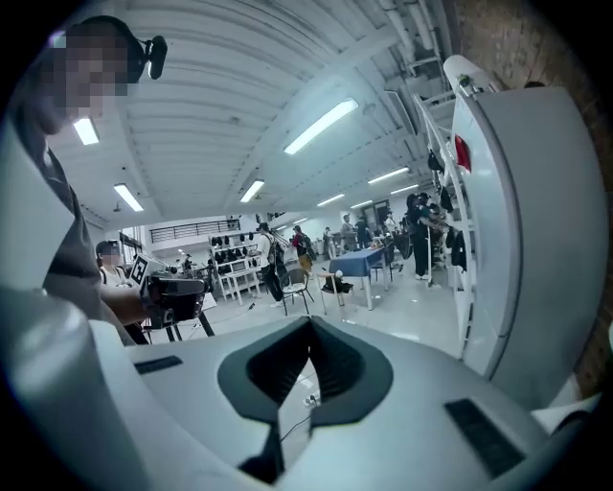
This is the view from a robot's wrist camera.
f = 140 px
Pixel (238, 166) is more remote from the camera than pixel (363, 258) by 2.4ft.
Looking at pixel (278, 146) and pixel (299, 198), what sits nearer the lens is pixel (278, 146).
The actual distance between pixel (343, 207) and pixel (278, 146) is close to 9.1ft.
